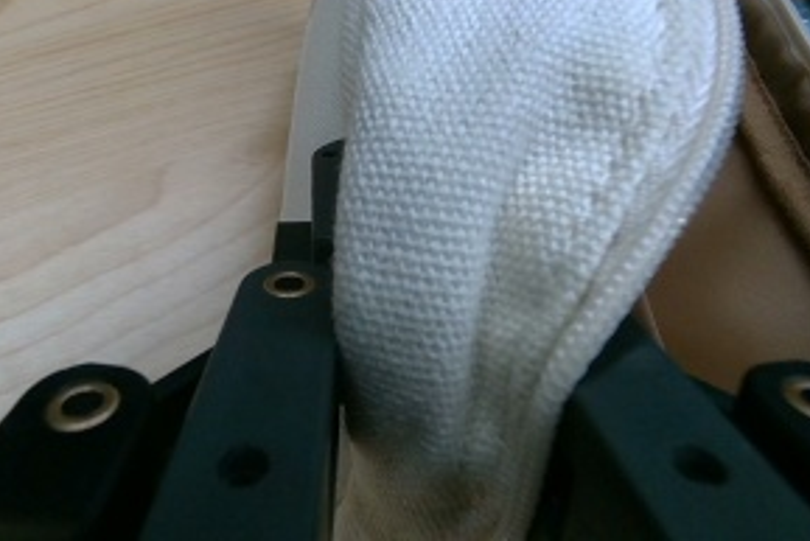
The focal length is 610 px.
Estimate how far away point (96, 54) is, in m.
0.22
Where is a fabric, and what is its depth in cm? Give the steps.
Pixel: (542, 51)
Edges: (341, 202), (694, 206)
Apparent size = √((694 - 341)² + (206 - 202)²) = 353 px
True size ≈ 3.8 cm
Depth = focal length · true size / apparent size = 610 · 3.8 / 353 = 6.6 cm
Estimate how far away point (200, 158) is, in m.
0.20
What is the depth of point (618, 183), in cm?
6.5
